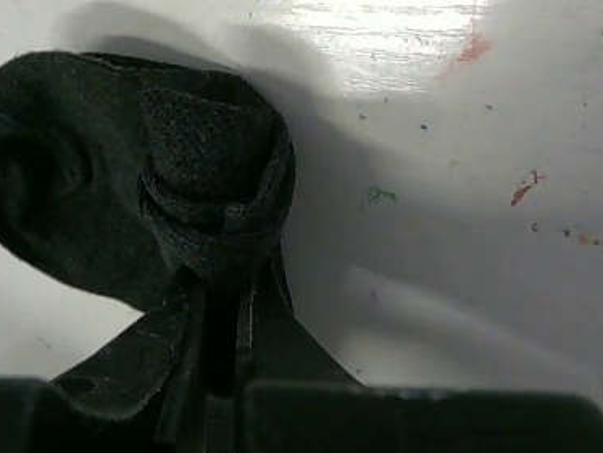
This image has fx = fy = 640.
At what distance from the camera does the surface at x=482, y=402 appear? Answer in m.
0.034 m
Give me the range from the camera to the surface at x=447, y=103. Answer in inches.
4.5 in
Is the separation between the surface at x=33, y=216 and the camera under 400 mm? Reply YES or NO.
YES
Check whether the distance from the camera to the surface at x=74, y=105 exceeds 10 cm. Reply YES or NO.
YES
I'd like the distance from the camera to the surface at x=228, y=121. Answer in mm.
125 mm
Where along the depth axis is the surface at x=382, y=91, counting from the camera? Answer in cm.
12.1 cm
